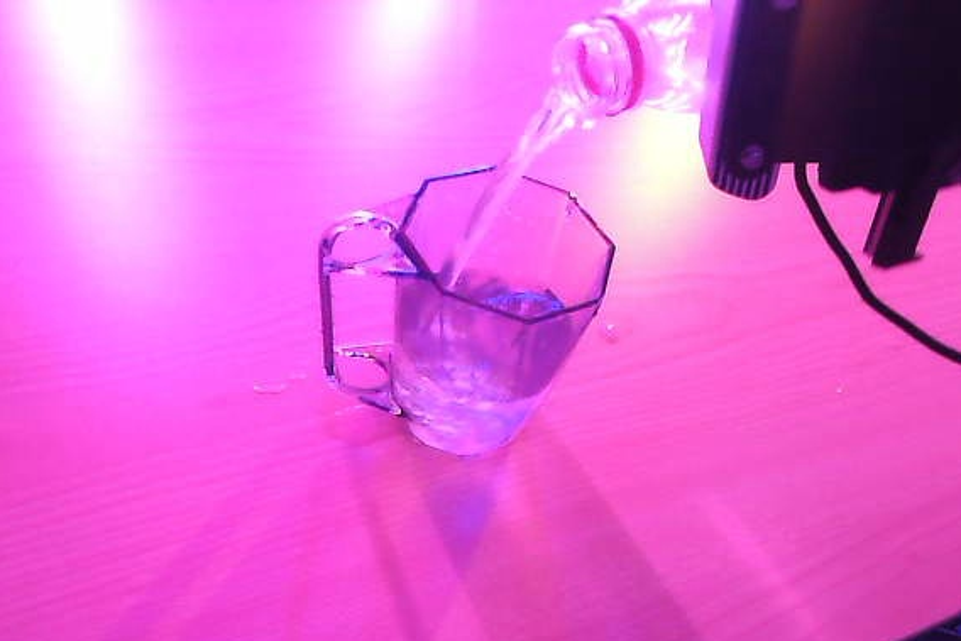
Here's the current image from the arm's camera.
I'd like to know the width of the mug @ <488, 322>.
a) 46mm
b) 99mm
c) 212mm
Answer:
b)
